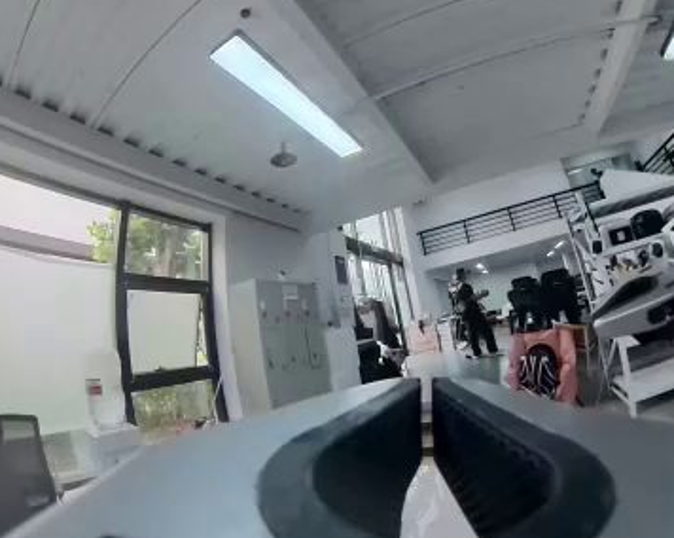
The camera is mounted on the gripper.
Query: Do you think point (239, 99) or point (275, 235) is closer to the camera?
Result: point (239, 99)
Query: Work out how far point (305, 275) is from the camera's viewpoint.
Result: 4.03 metres
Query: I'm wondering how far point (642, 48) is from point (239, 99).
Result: 3.29 metres
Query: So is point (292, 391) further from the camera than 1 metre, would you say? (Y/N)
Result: Y
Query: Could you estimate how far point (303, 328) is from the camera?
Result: 3.11 metres
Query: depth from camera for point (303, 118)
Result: 1.64 metres
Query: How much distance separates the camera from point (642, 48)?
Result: 1.01 metres
